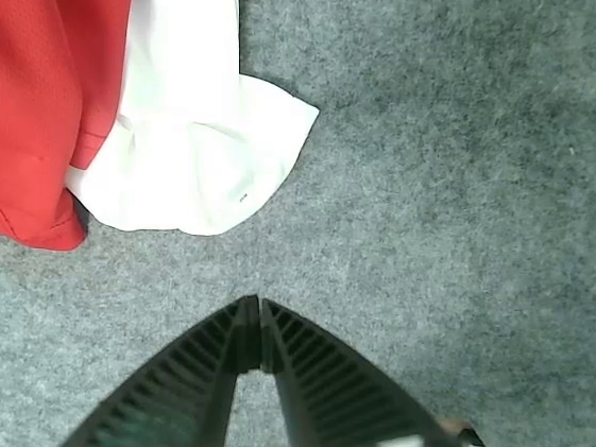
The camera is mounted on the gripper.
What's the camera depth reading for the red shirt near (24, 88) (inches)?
5.9 inches
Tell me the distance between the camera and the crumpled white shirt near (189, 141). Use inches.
7.9 inches
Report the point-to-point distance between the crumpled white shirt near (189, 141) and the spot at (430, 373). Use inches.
6.3 inches
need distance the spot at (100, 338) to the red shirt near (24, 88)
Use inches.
5.4 inches
